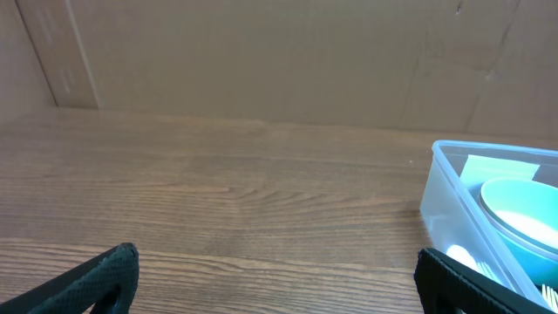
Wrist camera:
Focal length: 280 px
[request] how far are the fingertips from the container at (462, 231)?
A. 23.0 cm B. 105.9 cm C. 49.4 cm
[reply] A.
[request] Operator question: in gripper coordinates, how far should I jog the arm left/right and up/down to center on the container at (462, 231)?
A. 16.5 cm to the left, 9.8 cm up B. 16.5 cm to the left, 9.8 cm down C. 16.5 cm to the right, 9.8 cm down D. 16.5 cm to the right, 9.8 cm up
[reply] C.
